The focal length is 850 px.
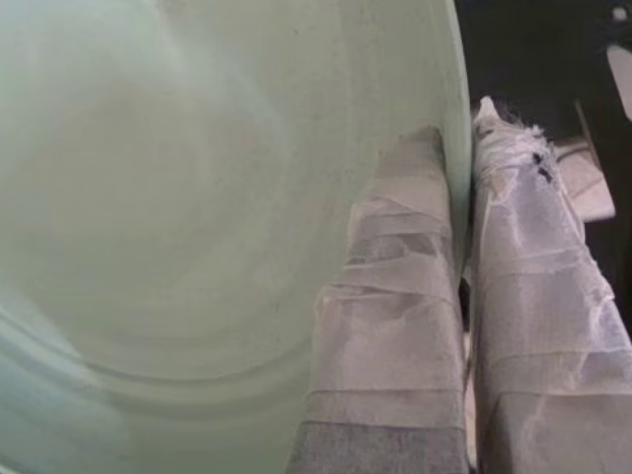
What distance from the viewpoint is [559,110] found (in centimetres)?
31.8

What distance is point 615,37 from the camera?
0.29 m

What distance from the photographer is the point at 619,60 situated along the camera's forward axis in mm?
297

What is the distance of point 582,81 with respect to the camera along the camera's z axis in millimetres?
306

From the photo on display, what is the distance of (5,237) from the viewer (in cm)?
22.6
